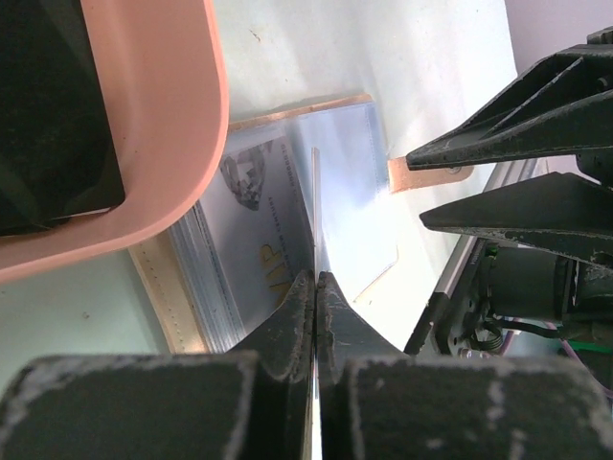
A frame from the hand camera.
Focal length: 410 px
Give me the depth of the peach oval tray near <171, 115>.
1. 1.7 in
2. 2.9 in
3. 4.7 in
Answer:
3. 4.7 in
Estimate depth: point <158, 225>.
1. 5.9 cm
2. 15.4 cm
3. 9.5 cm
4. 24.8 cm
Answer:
3. 9.5 cm
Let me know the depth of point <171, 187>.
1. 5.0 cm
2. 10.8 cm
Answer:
2. 10.8 cm
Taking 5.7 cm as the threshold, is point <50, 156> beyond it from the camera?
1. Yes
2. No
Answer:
1. Yes
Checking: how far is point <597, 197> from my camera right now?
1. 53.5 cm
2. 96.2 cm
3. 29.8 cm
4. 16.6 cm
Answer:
4. 16.6 cm
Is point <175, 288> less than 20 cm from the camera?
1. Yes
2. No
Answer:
1. Yes
